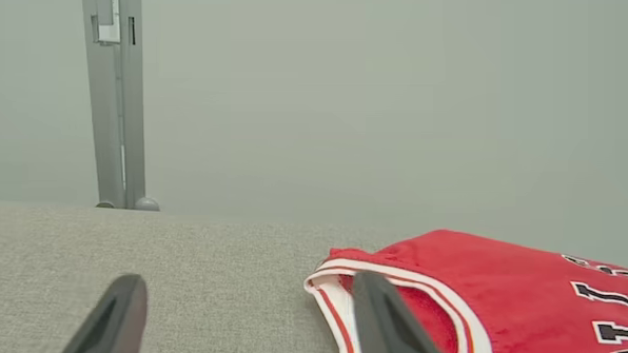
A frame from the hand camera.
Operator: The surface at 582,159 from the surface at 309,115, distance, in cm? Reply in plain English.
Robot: That's roughly 39.2 centimetres.
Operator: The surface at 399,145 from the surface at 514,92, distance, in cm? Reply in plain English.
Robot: That's roughly 15.7 centimetres.
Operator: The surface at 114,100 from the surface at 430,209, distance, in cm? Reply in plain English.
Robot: That's roughly 47.0 centimetres.
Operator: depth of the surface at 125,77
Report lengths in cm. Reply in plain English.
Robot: Roughly 65.6 centimetres from the viewpoint.
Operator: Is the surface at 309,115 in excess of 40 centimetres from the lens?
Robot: Yep
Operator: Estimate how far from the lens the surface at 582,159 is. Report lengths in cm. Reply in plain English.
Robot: Around 79.4 centimetres.
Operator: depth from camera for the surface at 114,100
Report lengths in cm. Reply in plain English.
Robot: Approximately 66.2 centimetres.
